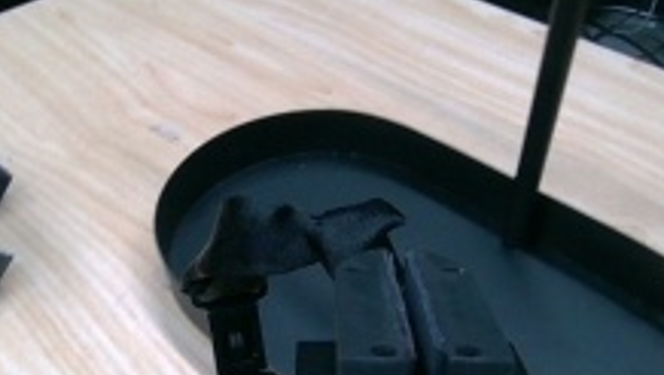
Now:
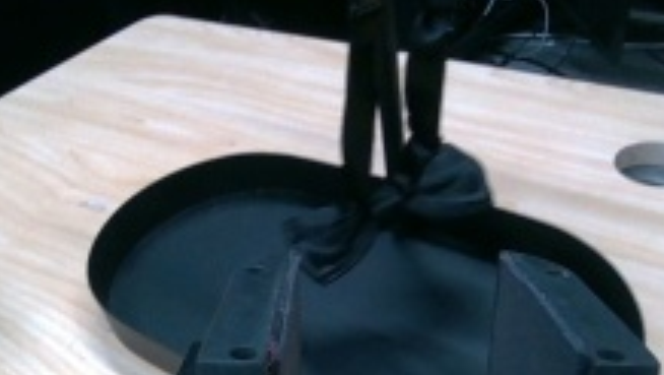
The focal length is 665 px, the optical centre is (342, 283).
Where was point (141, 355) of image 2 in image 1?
[197, 323]
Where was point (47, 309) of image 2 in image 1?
[100, 246]
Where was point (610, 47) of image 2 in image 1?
out of view
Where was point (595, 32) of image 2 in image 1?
out of view
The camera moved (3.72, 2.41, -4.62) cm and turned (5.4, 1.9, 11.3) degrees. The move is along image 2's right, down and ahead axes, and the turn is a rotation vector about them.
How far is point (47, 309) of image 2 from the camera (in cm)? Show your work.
Match in image 1: (100, 246)
Lens distortion: small
Corrected for the turn = (100, 246) rotated by (-5.4, -1.9, -11.3) degrees = (78, 359)
Disparity in y = 359 - 309 = 50 px
Pixels from centre = 359 - 283 = 76 px
Depth = (focal length * move down - pixels from centre * move ahead) / disparity = (665 * 2.41 - 76 * (-4.62)) / 50 = (1602.65 - (-351.12)) / 50 = 1953.77 / 50 = 39.1 cm
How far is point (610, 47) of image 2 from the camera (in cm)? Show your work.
Match in image 1: out of view, so can't triangulate
Estimated depth ≈ 153.1 cm
